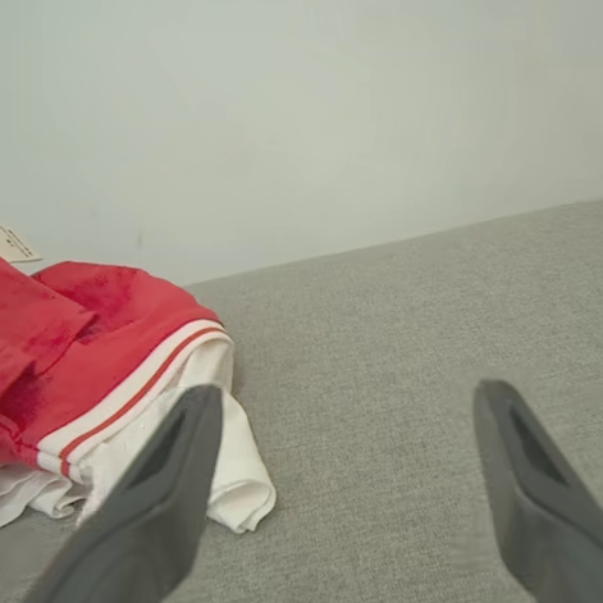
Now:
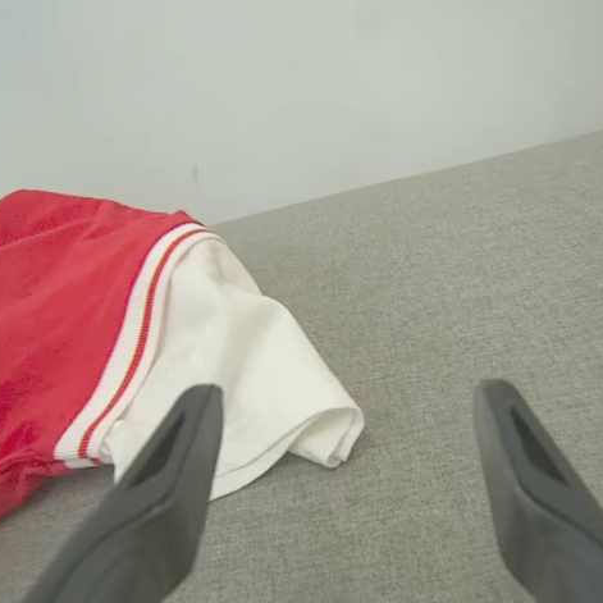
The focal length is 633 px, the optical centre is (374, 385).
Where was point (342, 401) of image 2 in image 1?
[255, 470]
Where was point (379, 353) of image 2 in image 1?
[295, 424]
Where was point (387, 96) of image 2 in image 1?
[323, 176]
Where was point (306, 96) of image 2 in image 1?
[248, 174]
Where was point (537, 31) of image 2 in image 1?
[458, 123]
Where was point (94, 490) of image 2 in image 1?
[27, 550]
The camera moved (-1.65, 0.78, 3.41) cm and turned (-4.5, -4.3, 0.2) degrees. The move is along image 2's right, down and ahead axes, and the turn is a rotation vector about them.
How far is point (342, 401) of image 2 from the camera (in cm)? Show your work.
In image 1: (255, 470)
Lens distortion: small
With the camera's turn undone = (255, 470) rotated by (4.5, 4.3, -0.2) degrees = (305, 419)
Parallax in x = 305 - 342 = -37 px
Pixels from centre = 305 - 374 = -69 px
Depth = (focal length * move right - pixels from centre * move ahead) / parallax = (633 * (-1.65) - (-69) * 3.41) / (-37) = (-1044.45 - (-235.29)) / (-37) = -809.16 / (-37) = 21.9 cm
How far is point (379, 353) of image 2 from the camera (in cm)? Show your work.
In image 1: (295, 424)
Lens distortion: small
With the camera's turn undone = (295, 424) rotated by (4.5, 4.3, -0.2) degrees = (343, 374)
Parallax in x = 343 - 379 = -36 px
Pixels from centre = 343 - 374 = -31 px
Depth = (focal length * move right - pixels from centre * move ahead) / parallax = (633 * (-1.65) - (-31) * 3.41) / (-36) = (-1044.45 - (-105.71)) / (-36) = -938.74 / (-36) = 26.1 cm
